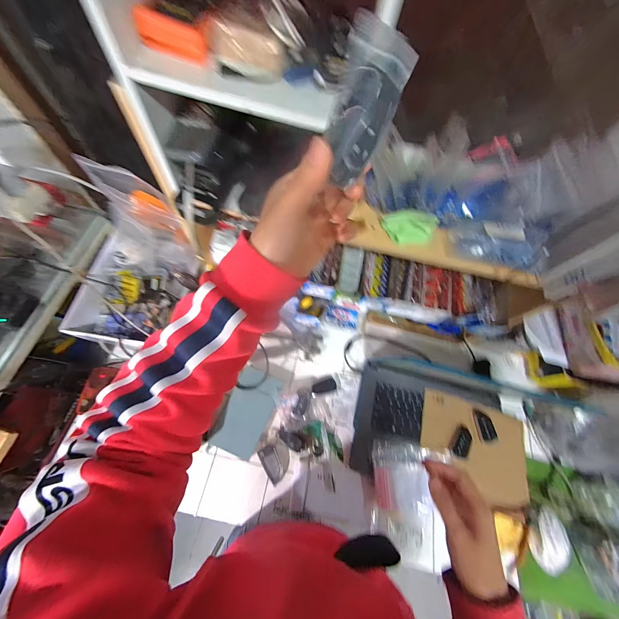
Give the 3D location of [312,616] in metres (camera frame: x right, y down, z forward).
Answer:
(0.002, 0.221, 0.189)

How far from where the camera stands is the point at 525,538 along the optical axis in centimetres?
51.6

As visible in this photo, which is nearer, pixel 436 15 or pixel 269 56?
pixel 269 56

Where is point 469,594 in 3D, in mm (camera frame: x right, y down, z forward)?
(151, 269, 247)

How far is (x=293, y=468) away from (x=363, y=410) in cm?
19.2

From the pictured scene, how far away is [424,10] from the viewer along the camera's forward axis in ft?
2.506

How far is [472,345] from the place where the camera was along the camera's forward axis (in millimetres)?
668

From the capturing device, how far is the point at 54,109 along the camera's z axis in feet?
1.713

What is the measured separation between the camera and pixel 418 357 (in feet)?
2.149

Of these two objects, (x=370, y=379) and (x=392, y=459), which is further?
(x=370, y=379)

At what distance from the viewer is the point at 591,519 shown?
1.757ft

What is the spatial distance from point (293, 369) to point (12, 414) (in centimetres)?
62.8

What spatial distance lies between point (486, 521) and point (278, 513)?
384 mm

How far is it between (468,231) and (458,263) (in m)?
0.050

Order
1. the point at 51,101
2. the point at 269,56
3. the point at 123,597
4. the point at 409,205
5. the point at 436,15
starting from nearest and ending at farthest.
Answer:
the point at 123,597 → the point at 269,56 → the point at 409,205 → the point at 51,101 → the point at 436,15

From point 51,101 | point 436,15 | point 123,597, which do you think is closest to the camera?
point 123,597

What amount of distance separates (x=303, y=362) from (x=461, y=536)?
16.42 inches

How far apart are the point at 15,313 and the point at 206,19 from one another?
523mm

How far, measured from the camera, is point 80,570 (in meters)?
0.137

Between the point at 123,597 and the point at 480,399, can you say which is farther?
the point at 480,399

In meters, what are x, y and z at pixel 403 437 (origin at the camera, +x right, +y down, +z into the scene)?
(0.205, 0.280, 0.572)

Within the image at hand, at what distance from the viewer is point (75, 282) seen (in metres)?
0.523

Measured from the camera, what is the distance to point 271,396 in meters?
0.576
